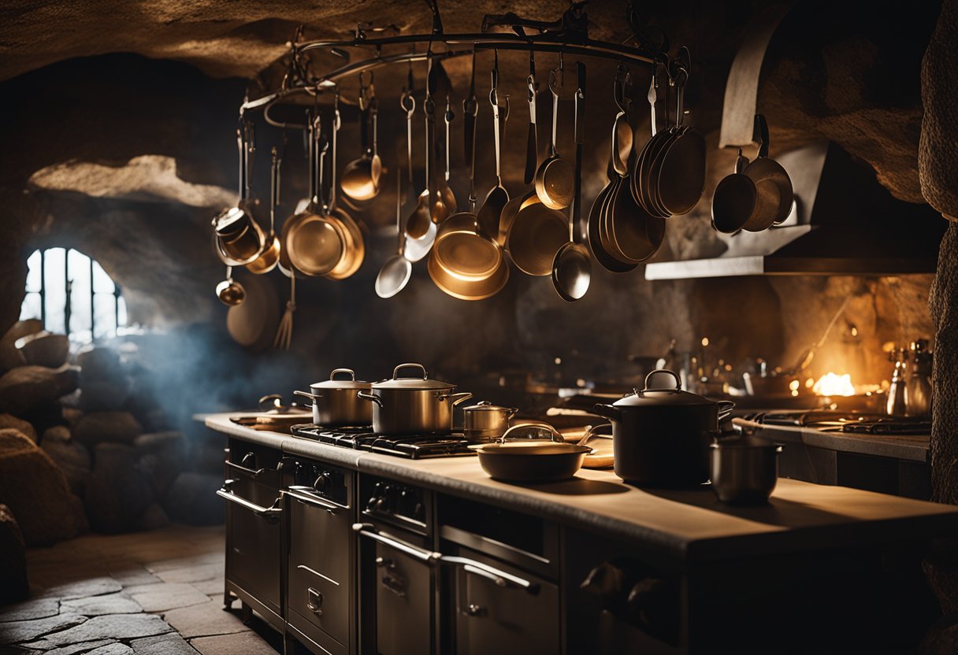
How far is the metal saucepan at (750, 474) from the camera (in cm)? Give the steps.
Edges: (745, 434), (745, 506)
True span ≈ 17.5 cm
Span in pixels = 506 - 434 = 72 px
Focal length ≈ 950 px
Depth = focal length · true span / span in pixels = 950 · 17.5 / 72 = 230.9 cm
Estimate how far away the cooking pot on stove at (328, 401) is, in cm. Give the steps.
Edges: (294, 391), (369, 391)
True span ≈ 32.4 cm
Span in pixels = 369 - 294 = 75 px
Depth = focal length · true span / span in pixels = 950 · 32.4 / 75 = 410.4 cm
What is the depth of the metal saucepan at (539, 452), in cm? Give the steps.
Edges: (475, 449), (592, 449)
True span ≈ 33.2 cm
Span in pixels = 592 - 475 = 117 px
Depth = focal length · true span / span in pixels = 950 · 33.2 / 117 = 269.6 cm
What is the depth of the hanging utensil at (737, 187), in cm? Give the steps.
Edges: (748, 161), (711, 223)
True span ≈ 27.0 cm
Span in pixels = √((748 - 711)² + (223 - 161)²) = 72 px
Depth = focal length · true span / span in pixels = 950 · 27.0 / 72 = 356.2 cm
